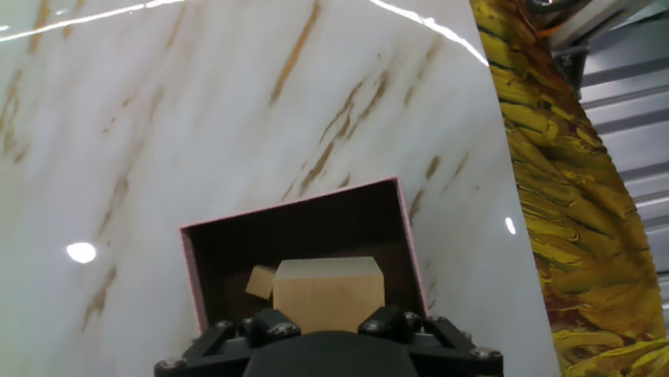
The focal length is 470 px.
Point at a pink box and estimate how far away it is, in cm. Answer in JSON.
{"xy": [347, 223], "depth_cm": 36.5}
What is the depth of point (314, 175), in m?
0.370
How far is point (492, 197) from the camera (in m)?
0.366
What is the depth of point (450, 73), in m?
0.370
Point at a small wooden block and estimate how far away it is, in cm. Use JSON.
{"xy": [258, 287], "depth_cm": 34.4}
